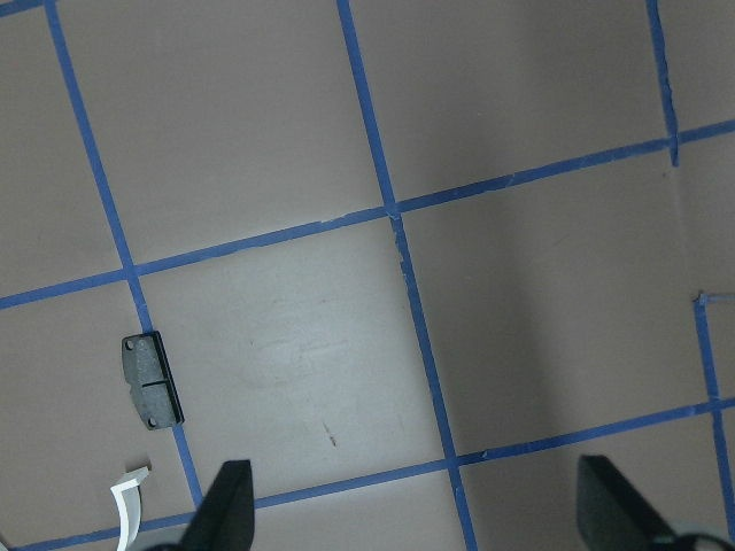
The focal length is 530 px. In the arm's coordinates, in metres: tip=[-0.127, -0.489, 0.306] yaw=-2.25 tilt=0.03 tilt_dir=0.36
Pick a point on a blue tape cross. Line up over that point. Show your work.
Blue tape cross: at (129, 276)
Going straight down, the gripper lands at: (396, 307)
Gap right in the image ≈ -0.238 m
Gap up in the image ≈ 0.033 m
Image right, in the arm's axes = (cos(yaw), sin(yaw)) = (cos(-2.25), sin(-2.25)) = (-0.628, -0.778)
Image up, in the arm's axes = (-sin(yaw), cos(yaw)) = (0.778, -0.628)
Move = gap right * image right + gap up * image up = -0.238 * (-0.628, -0.778) + 0.033 * (0.778, -0.628) = (0.175, 0.164) m
Target = tip + move = (-0.127, -0.489) + (0.175, 0.164) = (0.048, -0.325) m
Length of the move = sqrt(0.175^2 + 0.164^2) = 0.240 m
Lined up before moving (within 0.02 m)? 0.240 >= 0.02, so no
